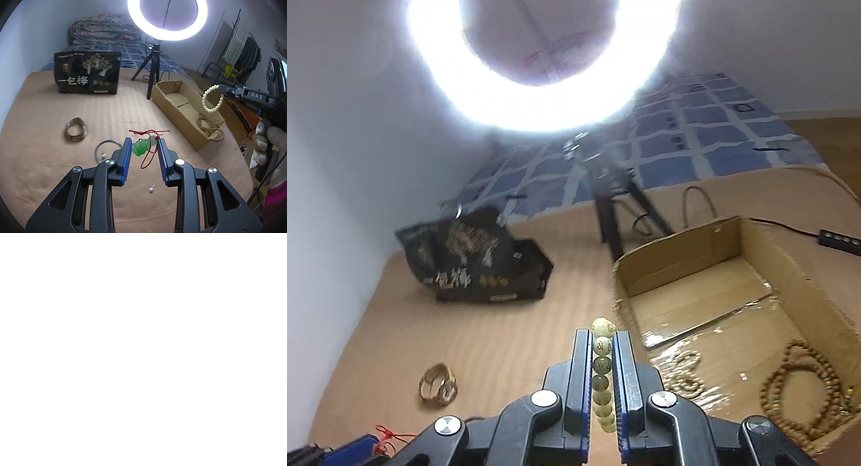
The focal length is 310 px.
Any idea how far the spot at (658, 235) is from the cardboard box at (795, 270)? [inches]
9
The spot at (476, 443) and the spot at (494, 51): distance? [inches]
13
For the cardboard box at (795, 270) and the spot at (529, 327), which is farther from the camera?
spot at (529, 327)
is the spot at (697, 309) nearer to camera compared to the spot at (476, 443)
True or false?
False
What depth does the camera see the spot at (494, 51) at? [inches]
11
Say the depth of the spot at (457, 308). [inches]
19
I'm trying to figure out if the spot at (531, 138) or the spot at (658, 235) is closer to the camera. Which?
spot at (658, 235)
